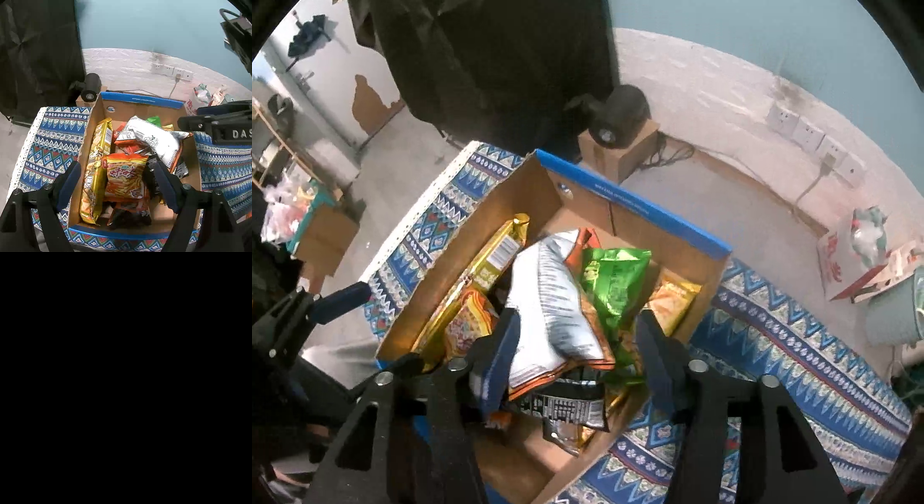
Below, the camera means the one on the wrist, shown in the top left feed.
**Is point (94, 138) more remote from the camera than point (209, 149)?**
no

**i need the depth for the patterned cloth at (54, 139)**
326 millimeters

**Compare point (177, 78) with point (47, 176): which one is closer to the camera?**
point (47, 176)

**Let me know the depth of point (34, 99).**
446 millimeters

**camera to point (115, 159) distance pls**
207 millimeters

